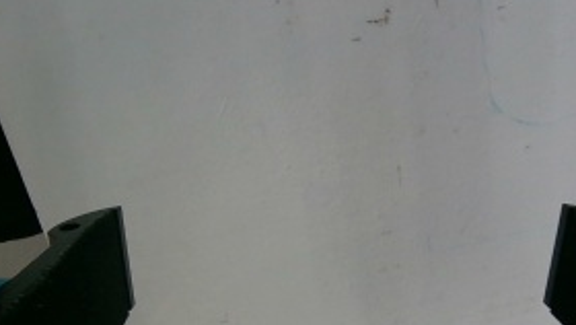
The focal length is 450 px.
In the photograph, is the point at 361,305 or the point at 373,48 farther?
the point at 361,305

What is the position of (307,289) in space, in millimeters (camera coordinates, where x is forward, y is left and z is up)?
(304, -14, -88)

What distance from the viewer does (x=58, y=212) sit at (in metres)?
0.289

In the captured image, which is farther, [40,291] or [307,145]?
[307,145]

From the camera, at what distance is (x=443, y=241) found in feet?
0.982

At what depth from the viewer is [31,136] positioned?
278 millimetres

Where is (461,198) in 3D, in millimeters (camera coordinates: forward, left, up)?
(294, -115, -24)

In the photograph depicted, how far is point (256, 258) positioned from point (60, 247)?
0.229 m

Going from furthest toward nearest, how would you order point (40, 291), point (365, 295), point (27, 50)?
point (365, 295)
point (27, 50)
point (40, 291)

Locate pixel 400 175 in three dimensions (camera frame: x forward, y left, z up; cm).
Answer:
(28.9, -7.2, -0.9)

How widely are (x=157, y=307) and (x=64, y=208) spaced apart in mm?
90

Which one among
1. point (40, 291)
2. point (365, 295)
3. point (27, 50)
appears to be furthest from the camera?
point (365, 295)

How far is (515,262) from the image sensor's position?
0.998 feet

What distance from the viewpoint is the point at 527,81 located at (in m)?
0.280

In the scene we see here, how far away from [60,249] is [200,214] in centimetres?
21.8

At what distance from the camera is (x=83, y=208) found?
288 millimetres

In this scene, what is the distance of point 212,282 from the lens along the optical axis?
0.301 meters

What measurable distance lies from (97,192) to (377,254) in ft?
0.618

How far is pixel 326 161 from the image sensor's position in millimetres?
286

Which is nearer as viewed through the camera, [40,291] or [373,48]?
[40,291]

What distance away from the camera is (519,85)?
0.280 metres

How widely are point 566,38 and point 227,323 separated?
0.286 meters

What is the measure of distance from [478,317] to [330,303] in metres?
0.108
